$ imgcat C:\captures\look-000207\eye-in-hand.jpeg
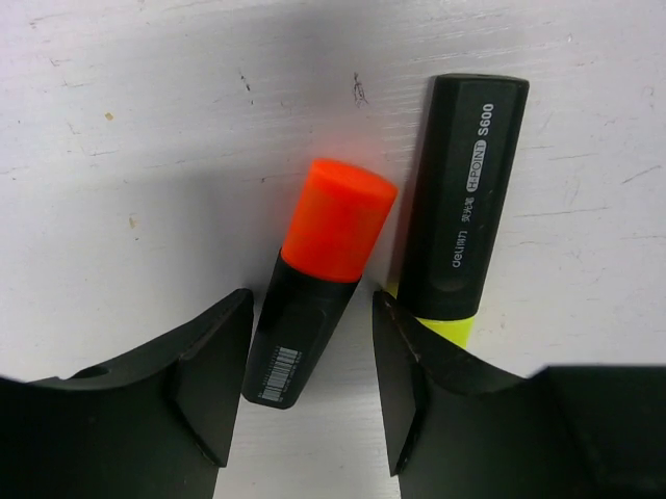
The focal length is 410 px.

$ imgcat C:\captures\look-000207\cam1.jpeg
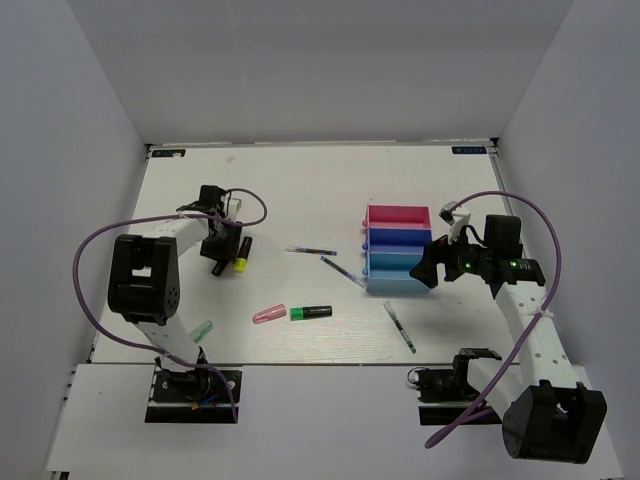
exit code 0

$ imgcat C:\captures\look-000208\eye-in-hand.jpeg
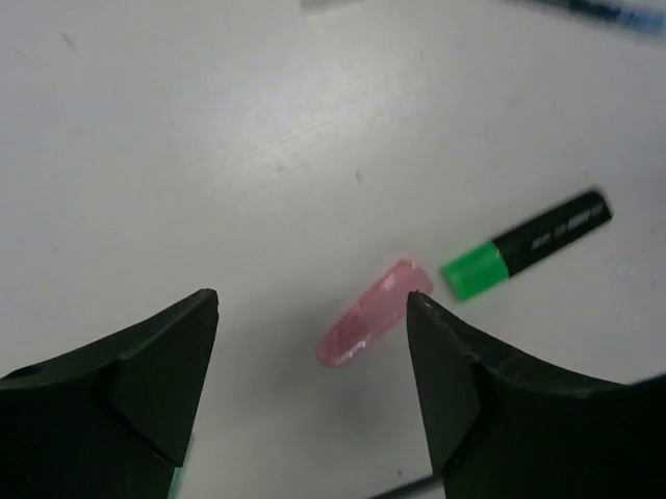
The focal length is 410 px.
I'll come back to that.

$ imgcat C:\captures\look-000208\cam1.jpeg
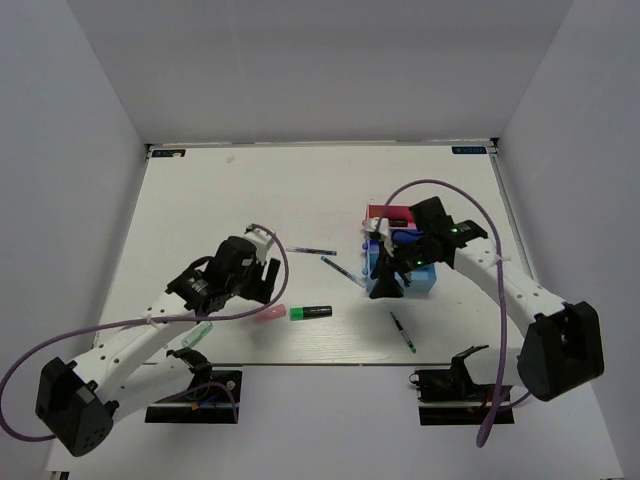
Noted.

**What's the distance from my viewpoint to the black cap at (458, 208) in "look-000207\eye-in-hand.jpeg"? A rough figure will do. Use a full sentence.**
By my estimate, the black cap at (458, 208) in "look-000207\eye-in-hand.jpeg" is 115 mm from the camera.

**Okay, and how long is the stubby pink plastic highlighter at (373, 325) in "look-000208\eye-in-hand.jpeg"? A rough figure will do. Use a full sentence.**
The physical length of the stubby pink plastic highlighter at (373, 325) in "look-000208\eye-in-hand.jpeg" comes to roughly 87 mm.

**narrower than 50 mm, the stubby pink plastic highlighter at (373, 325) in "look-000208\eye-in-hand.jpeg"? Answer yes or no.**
Yes

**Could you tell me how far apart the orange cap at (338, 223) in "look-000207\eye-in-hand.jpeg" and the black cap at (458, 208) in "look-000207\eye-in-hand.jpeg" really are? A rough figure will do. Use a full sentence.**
distance from the orange cap at (338, 223) in "look-000207\eye-in-hand.jpeg" to the black cap at (458, 208) in "look-000207\eye-in-hand.jpeg" is roughly 34 mm

